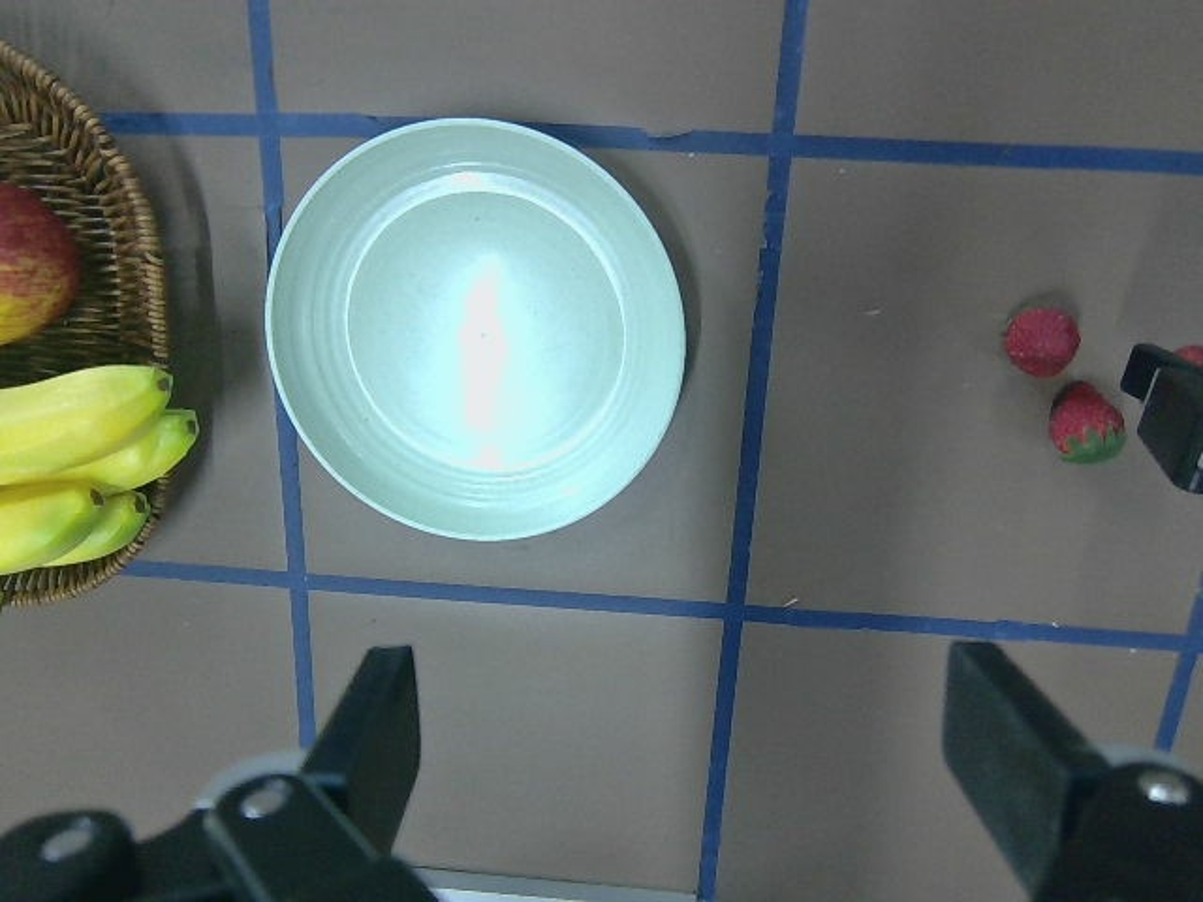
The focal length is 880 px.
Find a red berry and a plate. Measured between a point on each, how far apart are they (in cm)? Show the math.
Red berry: at (1042, 339), depth ≈ 39.3 cm
Plate: at (478, 324), depth ≈ 43.0 cm
Gap in the image plane ≈ 25.8 cm
Depth gap = 43.0 - 39.3 = 3.7 cm
Straight-line distance = √(gap in the image plane² + depth gap²) = √(25.8² + 3.7²) = 26.1 cm
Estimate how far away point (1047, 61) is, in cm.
38.2
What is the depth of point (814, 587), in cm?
46.6
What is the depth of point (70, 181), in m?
0.418
